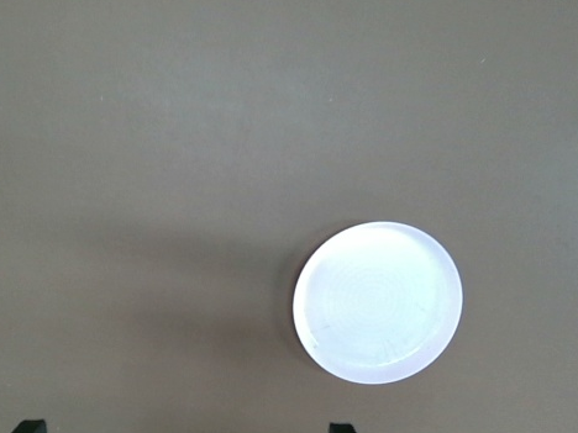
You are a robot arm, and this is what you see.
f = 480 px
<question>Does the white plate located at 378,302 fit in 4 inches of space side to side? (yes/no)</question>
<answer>No.</answer>
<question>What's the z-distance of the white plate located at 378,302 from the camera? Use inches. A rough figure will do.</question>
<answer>21</answer>
